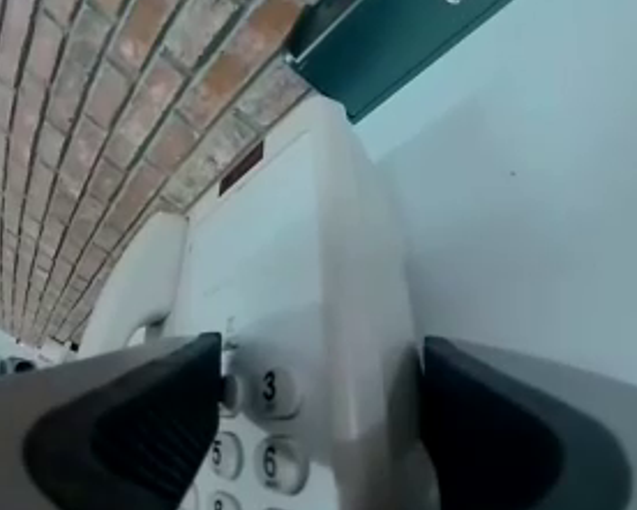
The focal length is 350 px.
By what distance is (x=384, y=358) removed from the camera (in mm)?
89

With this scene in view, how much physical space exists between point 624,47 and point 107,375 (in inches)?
8.58

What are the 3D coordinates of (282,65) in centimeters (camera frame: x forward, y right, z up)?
(35.9, -4.2, 21.5)

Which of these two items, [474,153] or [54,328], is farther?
[54,328]

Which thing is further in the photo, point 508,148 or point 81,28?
point 81,28

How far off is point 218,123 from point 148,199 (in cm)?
24.0

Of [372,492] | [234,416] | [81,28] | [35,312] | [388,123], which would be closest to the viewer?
[372,492]

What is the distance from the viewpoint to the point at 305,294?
0.095m

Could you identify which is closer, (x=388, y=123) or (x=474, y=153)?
(x=474, y=153)

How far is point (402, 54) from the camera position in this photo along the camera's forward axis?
0.204m

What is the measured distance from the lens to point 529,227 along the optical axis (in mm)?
131

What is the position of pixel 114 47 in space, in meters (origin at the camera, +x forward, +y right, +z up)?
(0.355, -0.266, 0.254)

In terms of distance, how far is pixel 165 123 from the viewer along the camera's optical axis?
446 millimetres

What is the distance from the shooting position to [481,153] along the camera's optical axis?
0.162 metres

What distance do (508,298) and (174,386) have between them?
12.0 centimetres

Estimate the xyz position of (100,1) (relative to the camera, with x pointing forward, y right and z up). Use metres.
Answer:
(0.305, -0.267, 0.291)

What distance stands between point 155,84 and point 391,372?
0.457 m

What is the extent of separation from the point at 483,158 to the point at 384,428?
135 millimetres

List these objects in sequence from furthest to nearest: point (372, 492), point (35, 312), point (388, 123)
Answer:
point (35, 312) → point (388, 123) → point (372, 492)

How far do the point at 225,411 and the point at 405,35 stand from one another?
8.84 inches

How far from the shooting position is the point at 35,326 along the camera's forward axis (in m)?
1.516

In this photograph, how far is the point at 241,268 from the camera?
4.52 inches

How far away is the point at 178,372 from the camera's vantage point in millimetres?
83
